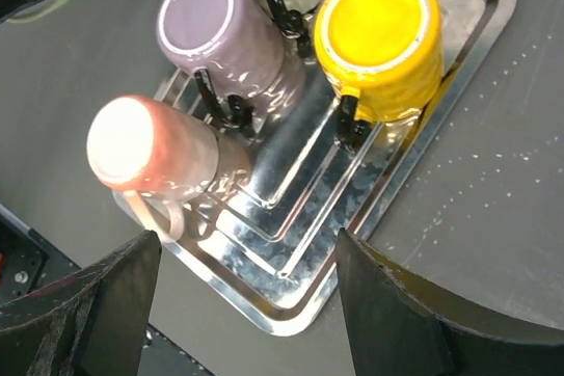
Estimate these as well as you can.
to reach the yellow mug at [378, 24] do the jaws go right? Reply YES or NO.
Answer: YES
0.099 m forward along the gripper axis — would that still leave it short of the yellow mug at [378, 24]? Reply YES or NO.
Answer: YES
how far away is the pink mug at [152, 154] from the camera in this shot
Answer: 0.321 m
Is the pink mug at [152, 154] leftwards compared to the claw? Reply YES or NO.
Answer: YES
Please find the distance between the silver tray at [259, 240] and the gripper's fingertips.
Answer: 0.224 m
